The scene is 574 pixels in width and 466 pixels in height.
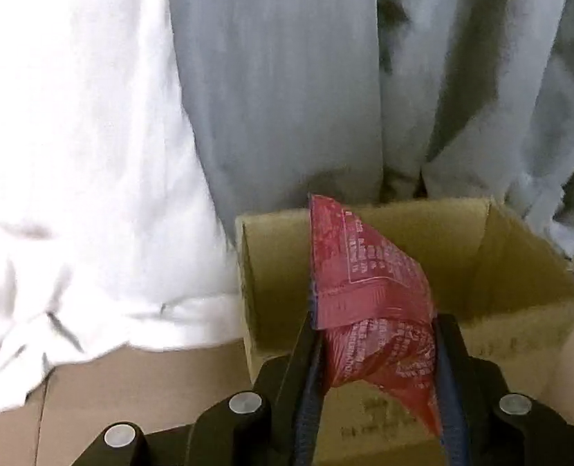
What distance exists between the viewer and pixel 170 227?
35.4 centimetres

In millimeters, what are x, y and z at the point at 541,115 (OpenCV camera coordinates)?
(267, -127, 384)

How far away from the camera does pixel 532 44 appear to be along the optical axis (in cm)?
26.1

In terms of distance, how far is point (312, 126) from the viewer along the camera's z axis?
12.93 inches

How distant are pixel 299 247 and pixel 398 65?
166 millimetres

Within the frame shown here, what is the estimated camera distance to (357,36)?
275 millimetres

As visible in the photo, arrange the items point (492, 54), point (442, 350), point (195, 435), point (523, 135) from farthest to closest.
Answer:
point (523, 135) → point (492, 54) → point (442, 350) → point (195, 435)

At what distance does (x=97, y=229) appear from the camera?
0.319 metres

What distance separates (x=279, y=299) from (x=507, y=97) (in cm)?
26.0

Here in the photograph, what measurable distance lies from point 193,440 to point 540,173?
46.4 cm

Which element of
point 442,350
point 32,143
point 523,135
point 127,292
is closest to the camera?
point 442,350

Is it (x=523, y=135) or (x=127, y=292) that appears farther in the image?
(x=127, y=292)

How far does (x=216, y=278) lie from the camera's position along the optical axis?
0.419 metres

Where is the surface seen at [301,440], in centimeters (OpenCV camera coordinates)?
(0.1, 4.1, 7.8)

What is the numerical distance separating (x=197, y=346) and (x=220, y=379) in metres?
0.051

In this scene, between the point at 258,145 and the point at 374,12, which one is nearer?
the point at 374,12

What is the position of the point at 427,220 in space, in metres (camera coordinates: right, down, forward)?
(0.121, -0.011, 0.354)

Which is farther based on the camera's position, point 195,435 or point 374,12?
point 374,12

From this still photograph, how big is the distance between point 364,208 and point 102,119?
0.216 meters

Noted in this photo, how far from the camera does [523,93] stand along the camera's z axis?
28.3 cm

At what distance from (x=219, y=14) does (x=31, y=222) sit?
0.224m

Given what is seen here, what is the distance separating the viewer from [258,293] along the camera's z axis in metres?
0.373

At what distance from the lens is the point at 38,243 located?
35.2cm
